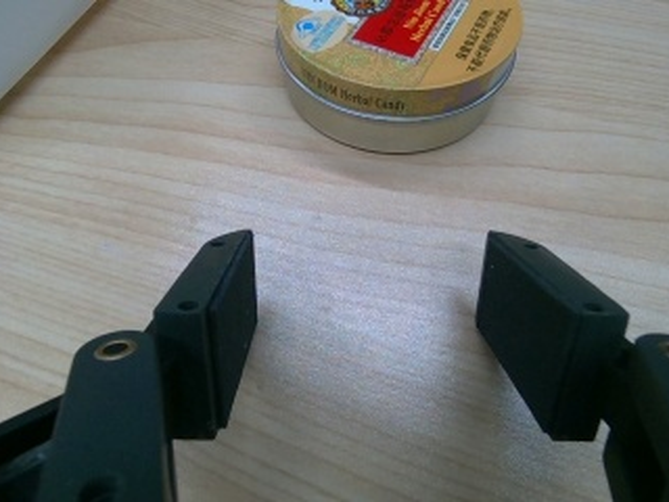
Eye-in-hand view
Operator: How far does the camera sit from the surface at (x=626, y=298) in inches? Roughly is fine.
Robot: 4
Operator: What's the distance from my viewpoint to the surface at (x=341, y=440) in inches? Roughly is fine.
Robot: 4
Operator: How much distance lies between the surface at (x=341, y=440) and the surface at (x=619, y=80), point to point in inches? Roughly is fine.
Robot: 6
